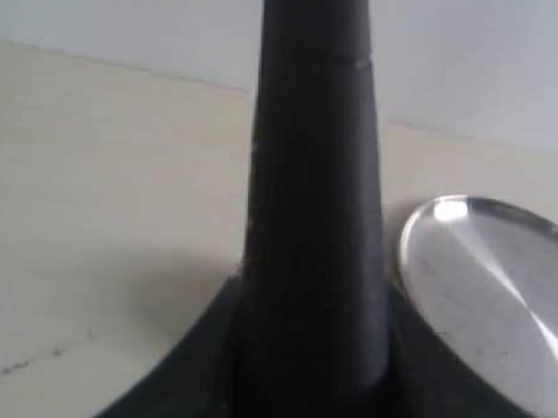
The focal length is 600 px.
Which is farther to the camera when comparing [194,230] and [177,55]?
[177,55]

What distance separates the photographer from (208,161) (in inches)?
22.64

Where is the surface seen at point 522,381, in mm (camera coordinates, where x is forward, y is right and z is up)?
(467, 185, -130)

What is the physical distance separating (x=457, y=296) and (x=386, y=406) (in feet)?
1.489

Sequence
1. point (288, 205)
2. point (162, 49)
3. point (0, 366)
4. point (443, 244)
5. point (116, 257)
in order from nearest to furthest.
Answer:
point (288, 205), point (0, 366), point (116, 257), point (443, 244), point (162, 49)

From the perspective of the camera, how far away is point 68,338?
0.394 m

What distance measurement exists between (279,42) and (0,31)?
1.983 feet

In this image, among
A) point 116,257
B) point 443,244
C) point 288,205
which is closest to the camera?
point 288,205

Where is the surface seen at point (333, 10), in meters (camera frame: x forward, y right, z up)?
(0.107, 0.010, 0.036)

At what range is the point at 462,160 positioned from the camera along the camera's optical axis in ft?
2.340

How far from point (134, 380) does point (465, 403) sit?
339mm

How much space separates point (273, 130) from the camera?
0.101 meters

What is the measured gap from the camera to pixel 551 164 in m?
0.760

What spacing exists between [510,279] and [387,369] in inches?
19.96

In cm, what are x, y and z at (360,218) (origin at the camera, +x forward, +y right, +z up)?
(9.6, 1.3, -0.1)

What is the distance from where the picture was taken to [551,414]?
450 mm

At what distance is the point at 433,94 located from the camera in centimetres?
69.7

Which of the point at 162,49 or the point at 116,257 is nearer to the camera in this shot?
the point at 116,257

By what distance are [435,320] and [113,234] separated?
0.856 feet

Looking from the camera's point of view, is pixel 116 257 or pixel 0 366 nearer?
pixel 0 366

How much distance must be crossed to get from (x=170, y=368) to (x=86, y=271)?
0.374m

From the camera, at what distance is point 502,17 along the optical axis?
0.626m

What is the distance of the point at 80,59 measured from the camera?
2.140 ft
